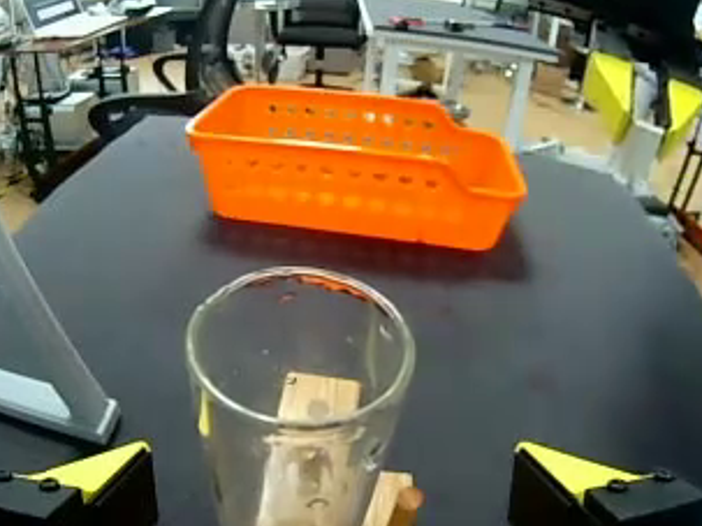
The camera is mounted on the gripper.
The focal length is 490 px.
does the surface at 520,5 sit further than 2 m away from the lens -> yep
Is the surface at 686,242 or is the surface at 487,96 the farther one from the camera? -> the surface at 487,96
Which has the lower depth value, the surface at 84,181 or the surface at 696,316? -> the surface at 696,316
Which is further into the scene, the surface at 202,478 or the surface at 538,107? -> the surface at 538,107
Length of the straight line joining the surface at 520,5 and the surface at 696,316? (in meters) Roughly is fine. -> 4.6 m
